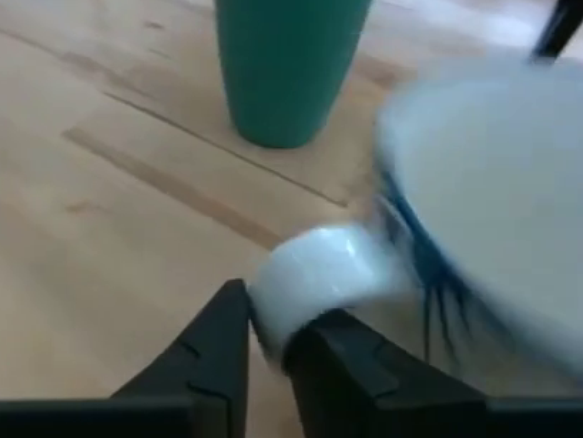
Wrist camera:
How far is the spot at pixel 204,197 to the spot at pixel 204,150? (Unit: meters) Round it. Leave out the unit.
0.04
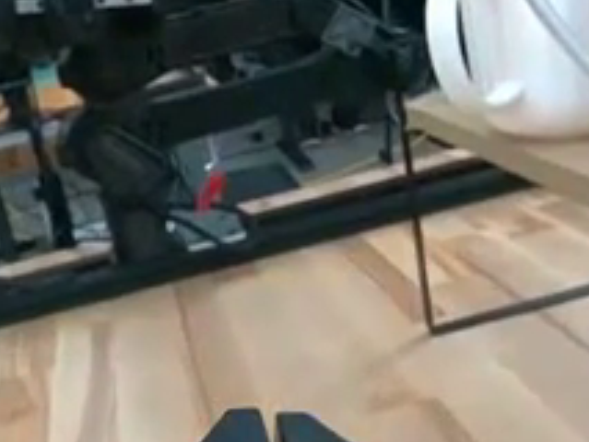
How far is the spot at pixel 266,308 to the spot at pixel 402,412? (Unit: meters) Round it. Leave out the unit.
0.19
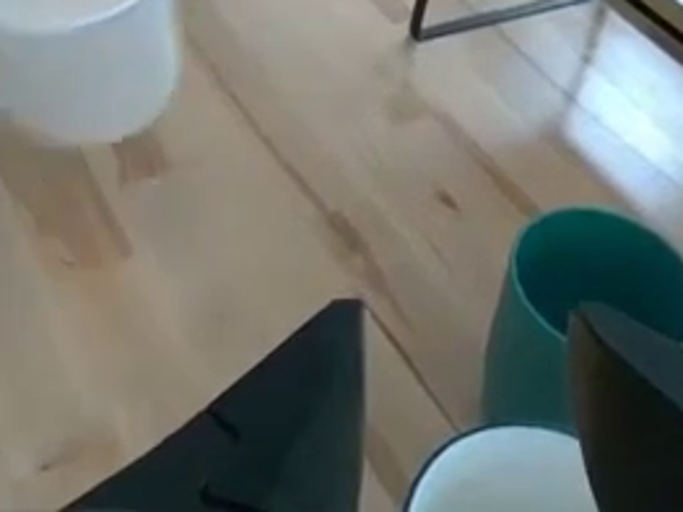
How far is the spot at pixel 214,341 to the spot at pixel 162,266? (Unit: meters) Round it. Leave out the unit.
0.05
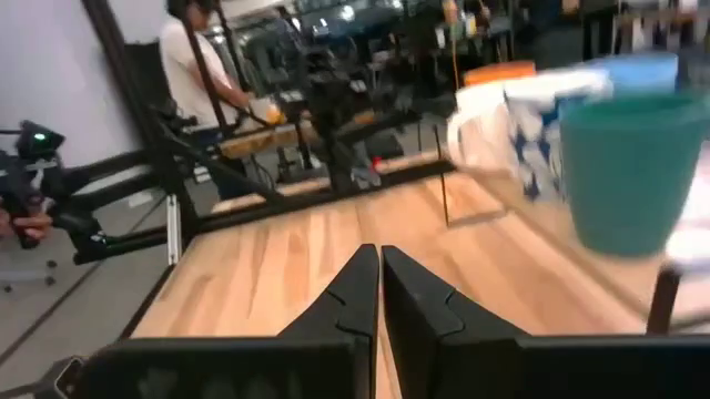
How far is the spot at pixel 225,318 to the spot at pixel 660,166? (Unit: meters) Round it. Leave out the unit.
0.51
